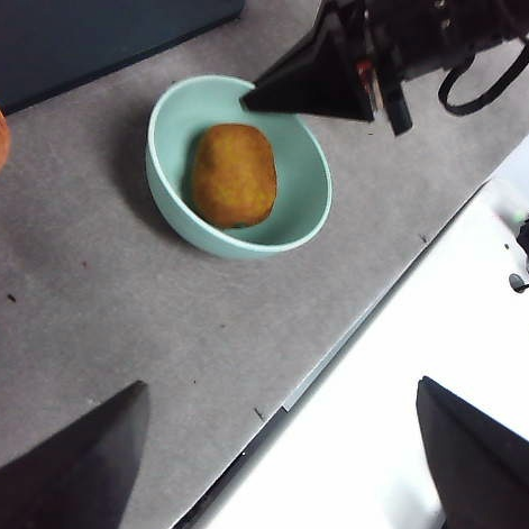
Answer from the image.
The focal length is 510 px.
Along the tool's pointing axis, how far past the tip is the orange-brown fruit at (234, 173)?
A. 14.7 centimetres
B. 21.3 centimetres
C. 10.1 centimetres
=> B. 21.3 centimetres
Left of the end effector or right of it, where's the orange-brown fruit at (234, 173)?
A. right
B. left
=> B. left
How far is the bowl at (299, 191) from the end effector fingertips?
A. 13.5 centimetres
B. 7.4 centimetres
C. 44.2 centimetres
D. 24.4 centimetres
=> D. 24.4 centimetres
